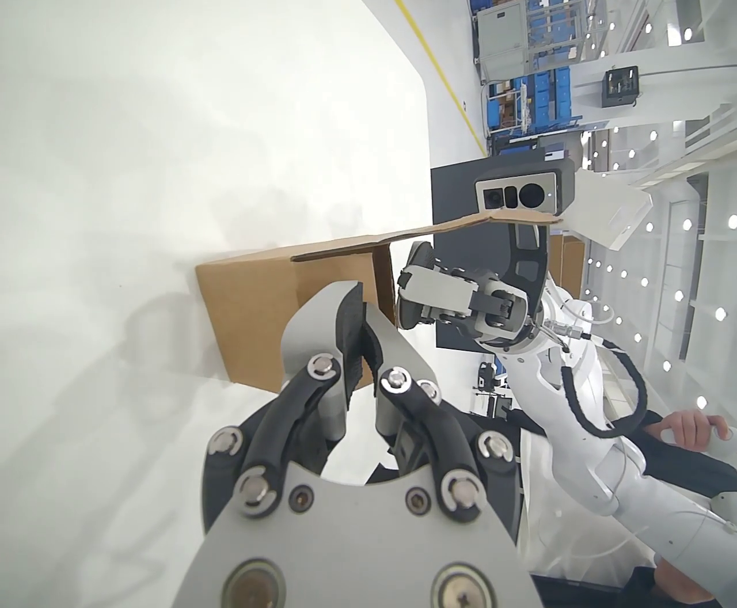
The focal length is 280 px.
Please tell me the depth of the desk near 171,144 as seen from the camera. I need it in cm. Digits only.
14.6
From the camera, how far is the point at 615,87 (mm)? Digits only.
4830
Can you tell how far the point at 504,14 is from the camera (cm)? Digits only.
415.6
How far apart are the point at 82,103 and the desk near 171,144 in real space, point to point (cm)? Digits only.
4.1
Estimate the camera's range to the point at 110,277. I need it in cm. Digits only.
12.5
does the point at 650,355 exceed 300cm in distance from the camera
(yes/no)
Yes
